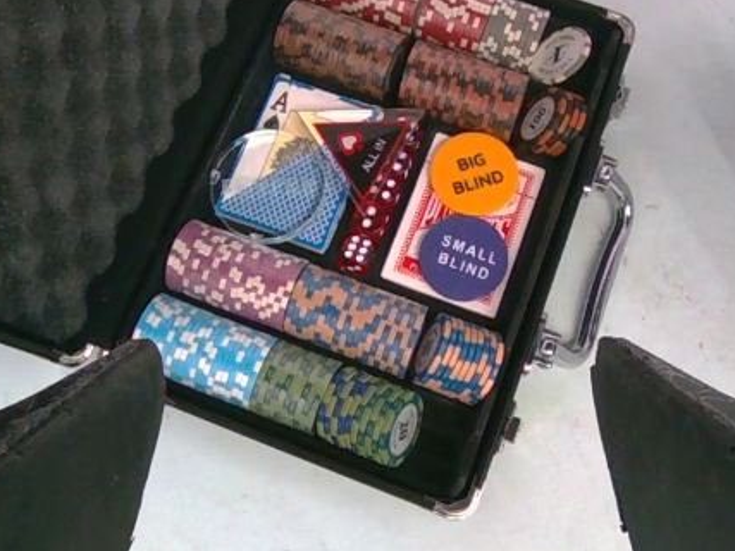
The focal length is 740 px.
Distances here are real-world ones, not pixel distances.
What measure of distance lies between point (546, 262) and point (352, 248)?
0.10 meters

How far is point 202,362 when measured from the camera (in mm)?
370

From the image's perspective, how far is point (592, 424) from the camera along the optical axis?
40.0cm

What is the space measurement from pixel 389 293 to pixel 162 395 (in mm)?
241

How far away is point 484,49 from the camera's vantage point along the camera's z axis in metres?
0.42

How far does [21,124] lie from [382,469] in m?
0.23

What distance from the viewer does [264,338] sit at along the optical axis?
0.38 metres

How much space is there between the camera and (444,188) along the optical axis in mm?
406

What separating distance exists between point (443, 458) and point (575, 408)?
8.2cm

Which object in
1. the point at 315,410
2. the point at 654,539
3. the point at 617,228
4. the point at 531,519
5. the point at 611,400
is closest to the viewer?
the point at 654,539

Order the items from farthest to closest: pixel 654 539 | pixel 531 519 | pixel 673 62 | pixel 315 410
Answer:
1. pixel 673 62
2. pixel 531 519
3. pixel 315 410
4. pixel 654 539

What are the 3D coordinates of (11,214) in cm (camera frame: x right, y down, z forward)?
(-15.5, -2.7, 32.4)

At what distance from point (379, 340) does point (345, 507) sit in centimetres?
9.5

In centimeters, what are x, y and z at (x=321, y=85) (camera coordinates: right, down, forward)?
(-2.7, -11.1, 43.1)

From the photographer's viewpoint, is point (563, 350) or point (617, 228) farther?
point (617, 228)

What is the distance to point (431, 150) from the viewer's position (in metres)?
0.42

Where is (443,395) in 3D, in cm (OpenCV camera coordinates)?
(3.9, 6.1, 37.9)

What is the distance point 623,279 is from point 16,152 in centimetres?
31.8

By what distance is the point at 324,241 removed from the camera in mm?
403

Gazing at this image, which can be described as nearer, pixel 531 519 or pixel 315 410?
pixel 315 410

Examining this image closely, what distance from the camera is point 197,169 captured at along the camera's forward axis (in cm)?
40.4

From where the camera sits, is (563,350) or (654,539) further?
(563,350)

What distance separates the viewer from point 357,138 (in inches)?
16.23
